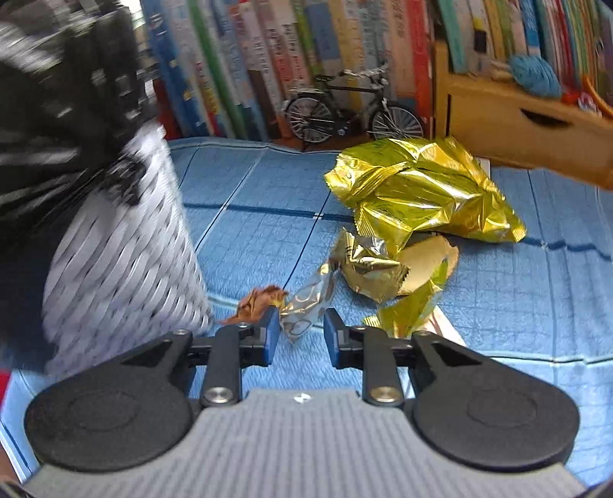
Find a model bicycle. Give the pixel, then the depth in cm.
353,111, 30.3 cm
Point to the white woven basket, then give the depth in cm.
115,261, 11.3 cm
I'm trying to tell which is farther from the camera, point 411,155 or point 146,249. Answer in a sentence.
Of point 411,155 and point 146,249, the more distant from the viewpoint is point 411,155.
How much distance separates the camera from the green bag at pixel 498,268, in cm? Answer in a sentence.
I can't answer that: there isn't a green bag in the photo.
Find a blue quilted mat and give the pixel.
536,291
